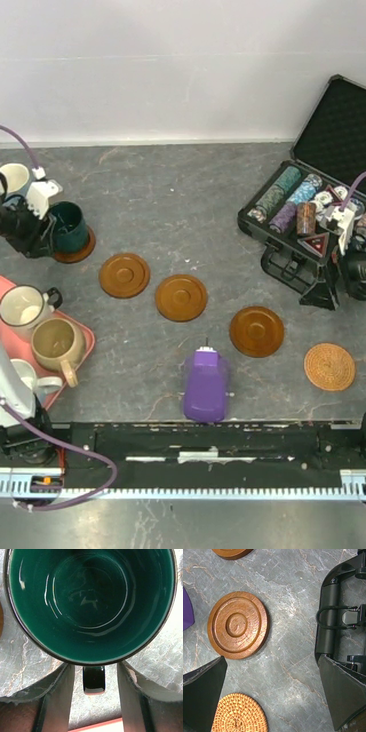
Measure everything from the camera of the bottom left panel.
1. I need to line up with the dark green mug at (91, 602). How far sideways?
Left: 0.3cm
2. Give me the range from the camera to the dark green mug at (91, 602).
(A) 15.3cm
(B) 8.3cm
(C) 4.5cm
A
